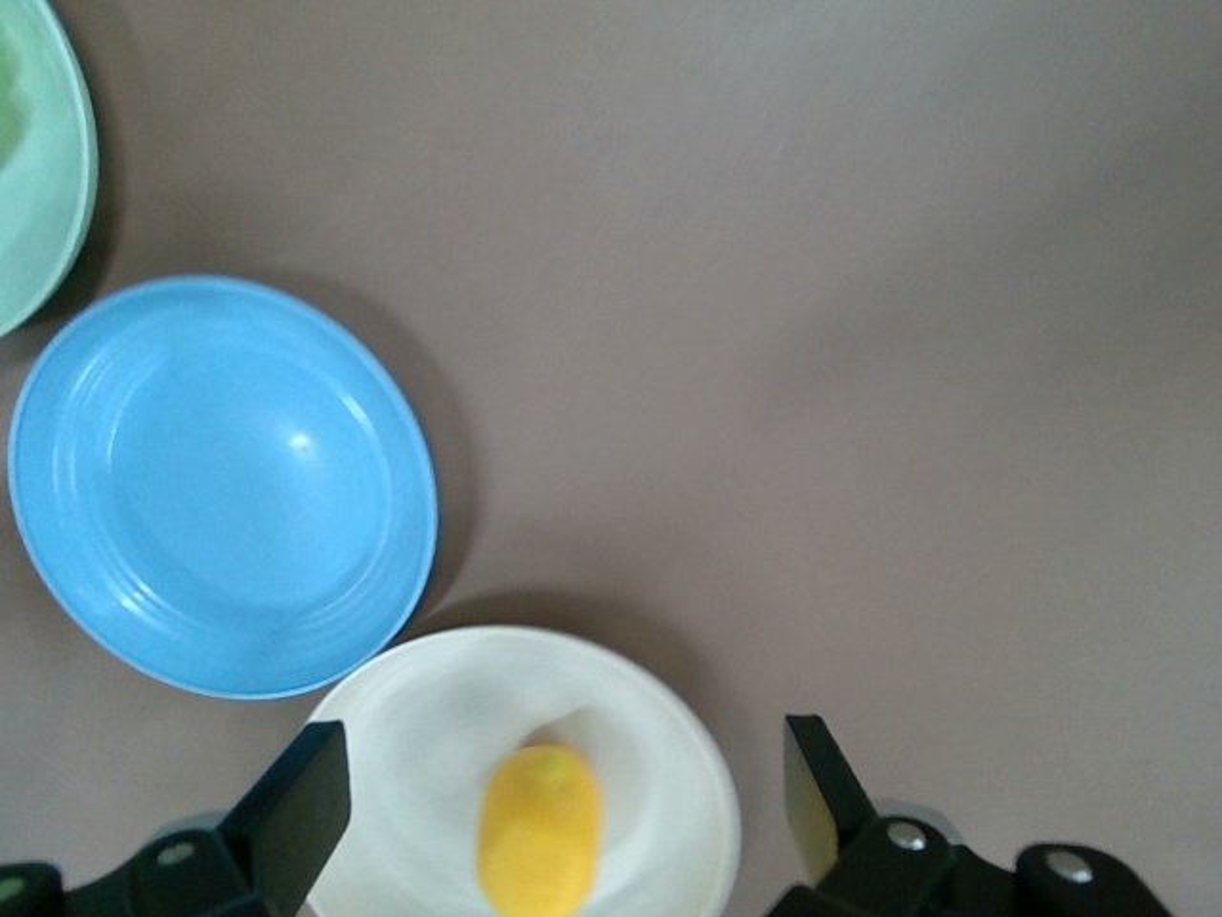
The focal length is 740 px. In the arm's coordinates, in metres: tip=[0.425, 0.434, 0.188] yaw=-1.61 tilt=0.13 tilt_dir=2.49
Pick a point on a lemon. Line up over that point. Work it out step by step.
Lemon: pixel (537, 858)
Where the gripper would land: (617, 502)
Offset right in the image ≈ -0.034 m
Offset up in the image ≈ -0.145 m
Image right, in the arm's axes = (cos(yaw), sin(yaw)) = (cos(-1.61), sin(-1.61)) = (-0.039, -0.999)
Image up, in the arm's axes = (-sin(yaw), cos(yaw)) = (0.999, -0.039)
Move = offset right · image right + offset up · image up = -0.034 · (-0.039, -0.999) + (-0.145) · (0.999, -0.039) = (-0.144, 0.040) m
Goal = tip + move = (0.425, 0.434) + (-0.144, 0.040) = (0.281, 0.474) m
Length of the move = √((-0.144)² + 0.040²) = 0.149 m
Already lined up (within 0.02 m)? 0.149 ≥ 0.02, so no
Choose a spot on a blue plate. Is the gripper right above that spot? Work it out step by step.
Blue plate: pixel (222, 486)
Where the gripper would land: (617, 502)
Offset right in the image ≈ -0.185 m
Offset up in the image ≈ 0.010 m
Image right, in the arm's axes = (cos(yaw), sin(yaw)) = (cos(-1.61), sin(-1.61)) = (-0.039, -0.999)
Image up, in the arm's axes = (-sin(yaw), cos(yaw)) = (0.999, -0.039)
Move = offset right · image right + offset up · image up = -0.185 · (-0.039, -0.999) + 0.010 · (0.999, -0.039) = (0.017, 0.184) m
Goal = tip + move = (0.425, 0.434) + (0.017, 0.184) = (0.442, 0.618) m
Length of the move = √(0.017² + 0.184²) = 0.185 m
Lined up (within 0.02 m)? 0.185 ≥ 0.02, so no
